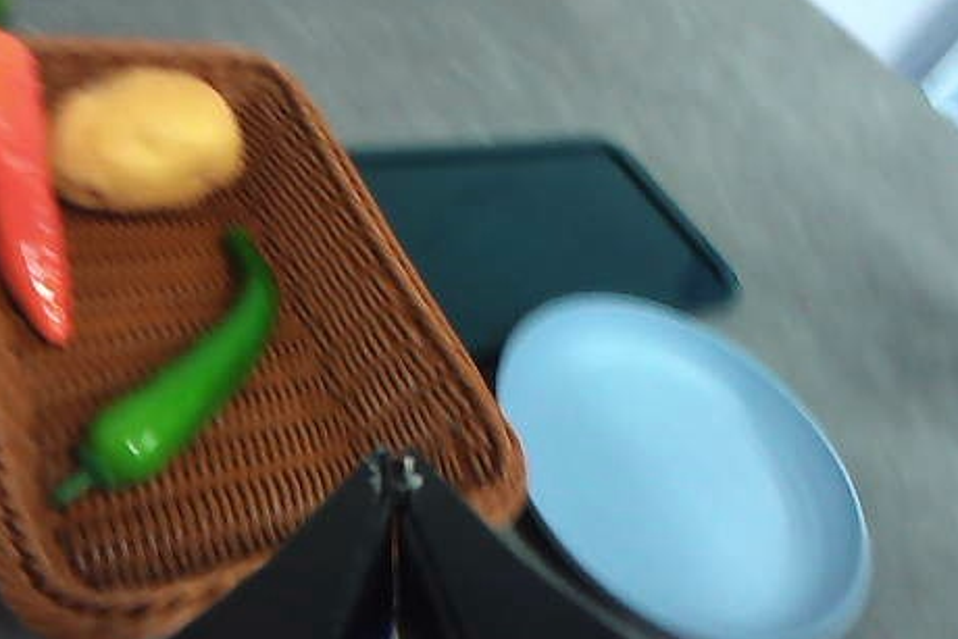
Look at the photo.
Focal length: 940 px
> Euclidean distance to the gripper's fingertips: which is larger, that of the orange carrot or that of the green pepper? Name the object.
the orange carrot
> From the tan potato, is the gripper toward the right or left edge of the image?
right
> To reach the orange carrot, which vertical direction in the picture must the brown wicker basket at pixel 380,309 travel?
up
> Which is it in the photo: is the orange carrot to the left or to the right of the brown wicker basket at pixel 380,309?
left
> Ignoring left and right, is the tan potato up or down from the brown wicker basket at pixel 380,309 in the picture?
up
